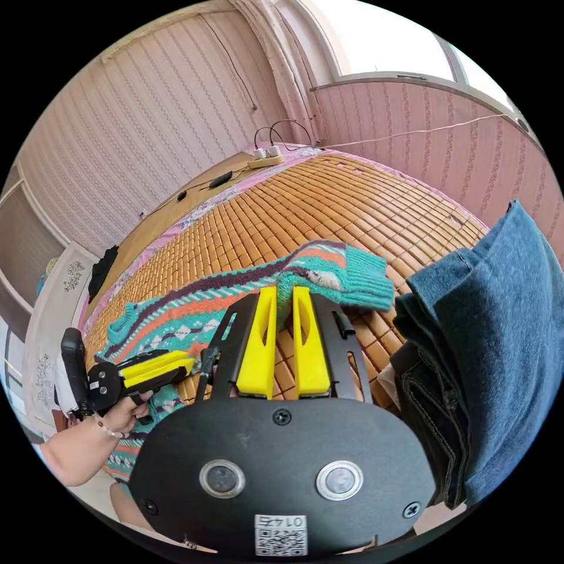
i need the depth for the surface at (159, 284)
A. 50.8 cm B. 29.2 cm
A. 50.8 cm
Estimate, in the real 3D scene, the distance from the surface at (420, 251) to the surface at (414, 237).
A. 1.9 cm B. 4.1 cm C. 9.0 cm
B. 4.1 cm
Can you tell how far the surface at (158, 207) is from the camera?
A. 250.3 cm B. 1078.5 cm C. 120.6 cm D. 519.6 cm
C. 120.6 cm
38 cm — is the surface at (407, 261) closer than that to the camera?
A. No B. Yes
B. Yes
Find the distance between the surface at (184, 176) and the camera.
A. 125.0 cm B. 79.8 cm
A. 125.0 cm
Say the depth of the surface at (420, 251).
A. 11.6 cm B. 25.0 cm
B. 25.0 cm
